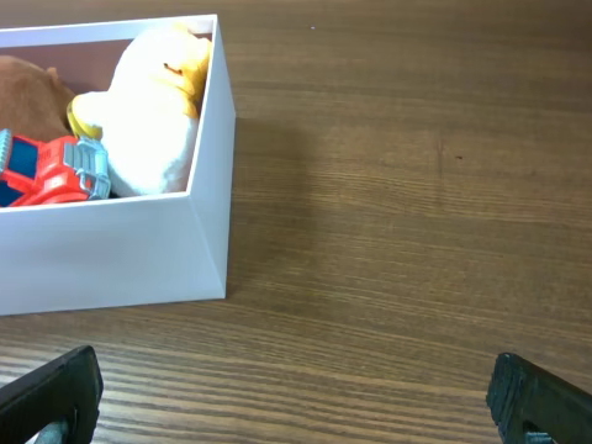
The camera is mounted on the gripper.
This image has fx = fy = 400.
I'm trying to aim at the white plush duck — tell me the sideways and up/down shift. 102 millimetres to the left and 27 millimetres up in the gripper frame.
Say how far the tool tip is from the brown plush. Something like 277 millimetres.
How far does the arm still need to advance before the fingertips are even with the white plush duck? I'd say 179 millimetres.
